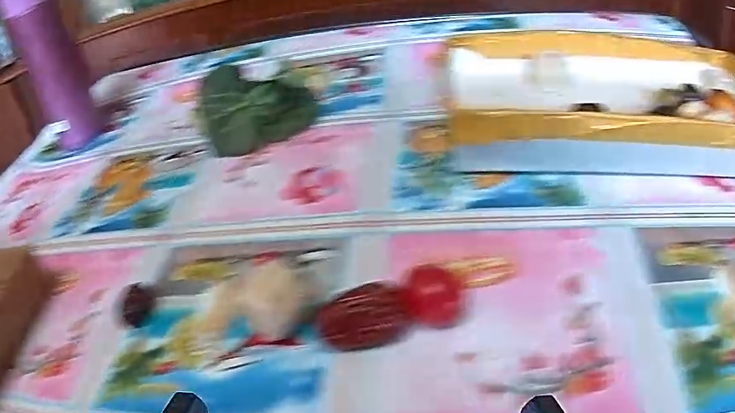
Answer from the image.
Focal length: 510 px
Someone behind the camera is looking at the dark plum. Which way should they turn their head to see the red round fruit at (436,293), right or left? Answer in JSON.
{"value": "right"}
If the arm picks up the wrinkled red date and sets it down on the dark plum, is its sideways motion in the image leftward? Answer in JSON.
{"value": "yes"}
